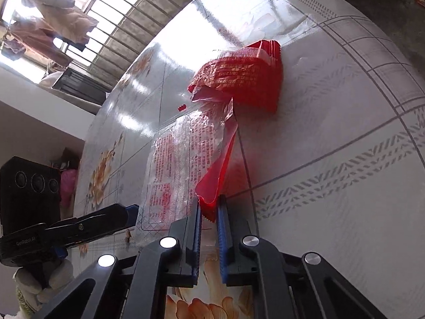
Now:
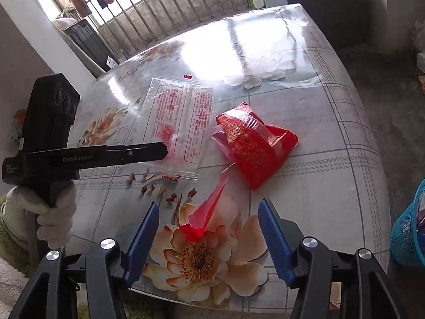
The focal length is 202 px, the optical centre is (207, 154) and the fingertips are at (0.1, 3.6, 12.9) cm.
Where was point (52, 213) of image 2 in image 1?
[47, 293]
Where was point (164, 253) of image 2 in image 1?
out of view
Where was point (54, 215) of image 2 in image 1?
[49, 294]
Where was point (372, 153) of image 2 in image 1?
out of view
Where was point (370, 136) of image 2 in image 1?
[419, 77]
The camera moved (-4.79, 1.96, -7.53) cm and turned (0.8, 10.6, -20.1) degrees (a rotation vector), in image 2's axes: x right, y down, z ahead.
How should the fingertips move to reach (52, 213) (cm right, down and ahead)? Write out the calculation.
Same point in image 1: (47, 293)
Lens distortion: too large to triangulate
Depth by eye ≈ 15.1 cm
Right of the camera ≈ -15.5 cm
Down from the camera ≈ 5.8 cm
From the fingertips = (right, down, depth) - fingertips = (-15.5, 5.8, 15.1) - (0.1, 3.6, 12.9) = (-15.6, 2.2, 2.2) cm
Between the fingers? no
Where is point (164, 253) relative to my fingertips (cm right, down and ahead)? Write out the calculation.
Same point in image 1: out of view, so can't triangulate
Depth by eye ≈ 17.3 cm
Right of the camera ≈ -4.0 cm
Down from the camera ≈ 9.4 cm
From the fingertips = (right, down, depth) - fingertips = (-4.0, 9.4, 17.3) - (0.1, 3.6, 12.9) = (-4.1, 5.8, 4.4) cm
Between the fingers? no
